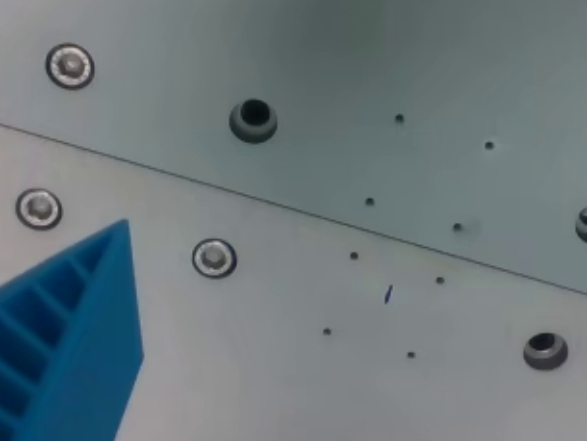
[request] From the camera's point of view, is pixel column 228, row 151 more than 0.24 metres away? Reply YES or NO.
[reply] YES.
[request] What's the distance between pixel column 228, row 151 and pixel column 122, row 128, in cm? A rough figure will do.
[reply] 4 centimetres.
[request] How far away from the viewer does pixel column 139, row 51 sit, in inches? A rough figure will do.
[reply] 17 inches.
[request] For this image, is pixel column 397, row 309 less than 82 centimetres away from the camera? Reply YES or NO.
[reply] YES.
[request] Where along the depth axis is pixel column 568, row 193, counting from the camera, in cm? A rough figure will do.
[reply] 44 centimetres.
